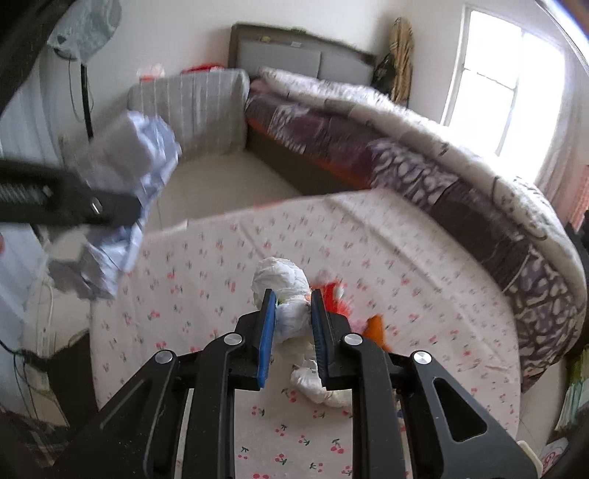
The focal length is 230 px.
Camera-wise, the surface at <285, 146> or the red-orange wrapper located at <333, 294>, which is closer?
The red-orange wrapper located at <333, 294>

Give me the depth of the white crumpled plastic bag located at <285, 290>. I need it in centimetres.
12.3 cm

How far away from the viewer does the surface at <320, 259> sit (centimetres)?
33.3 cm

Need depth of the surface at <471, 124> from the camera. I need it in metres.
1.610 m

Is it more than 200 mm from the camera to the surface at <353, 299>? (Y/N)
Y

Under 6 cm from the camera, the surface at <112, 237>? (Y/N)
N

